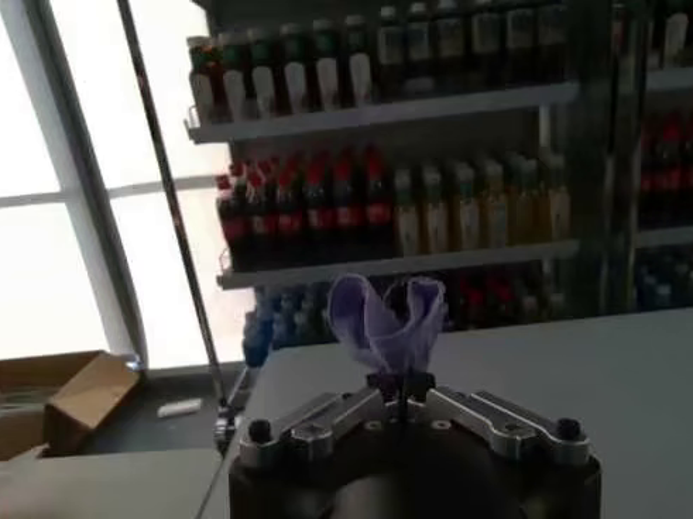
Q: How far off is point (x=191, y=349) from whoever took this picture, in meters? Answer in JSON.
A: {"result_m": 2.004}
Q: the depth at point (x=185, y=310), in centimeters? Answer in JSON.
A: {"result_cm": 194.0}
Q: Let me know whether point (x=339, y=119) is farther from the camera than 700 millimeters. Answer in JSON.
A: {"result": true}
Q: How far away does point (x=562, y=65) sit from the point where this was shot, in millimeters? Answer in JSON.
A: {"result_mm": 1036}
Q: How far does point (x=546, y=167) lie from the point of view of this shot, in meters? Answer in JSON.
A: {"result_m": 1.080}
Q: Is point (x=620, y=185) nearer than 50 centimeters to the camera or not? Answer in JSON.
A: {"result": false}
